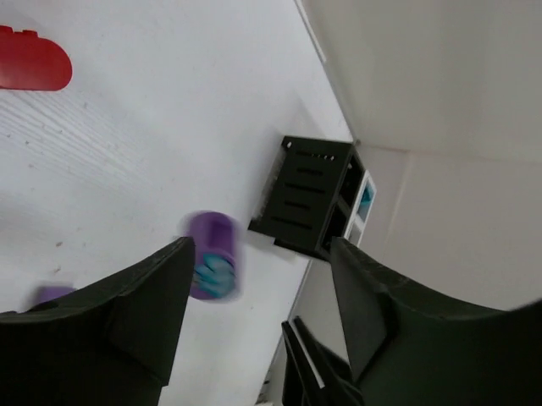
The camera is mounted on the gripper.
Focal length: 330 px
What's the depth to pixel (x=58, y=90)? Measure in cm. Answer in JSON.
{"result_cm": 29.2}
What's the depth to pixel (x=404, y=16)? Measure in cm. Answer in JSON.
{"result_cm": 54.6}
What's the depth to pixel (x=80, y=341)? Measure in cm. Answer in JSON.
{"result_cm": 6.4}
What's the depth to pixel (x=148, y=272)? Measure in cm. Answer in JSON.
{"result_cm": 10.0}
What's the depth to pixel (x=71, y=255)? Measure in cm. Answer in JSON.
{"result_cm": 33.1}
